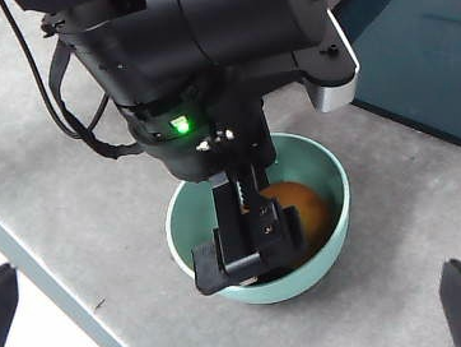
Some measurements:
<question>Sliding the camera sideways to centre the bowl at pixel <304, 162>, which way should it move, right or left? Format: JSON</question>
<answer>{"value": "right"}</answer>
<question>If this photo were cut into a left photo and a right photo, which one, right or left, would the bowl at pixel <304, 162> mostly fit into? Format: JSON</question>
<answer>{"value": "right"}</answer>
